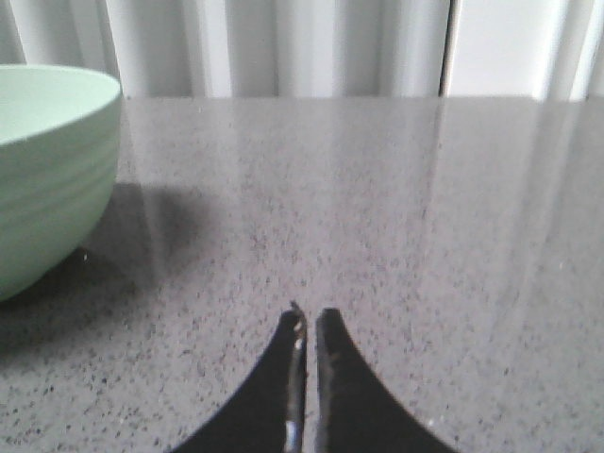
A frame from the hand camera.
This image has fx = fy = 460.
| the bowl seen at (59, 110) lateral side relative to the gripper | left |
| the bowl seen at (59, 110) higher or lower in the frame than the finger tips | higher |
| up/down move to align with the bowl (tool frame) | up by 1.1 inches |
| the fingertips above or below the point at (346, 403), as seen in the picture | above |
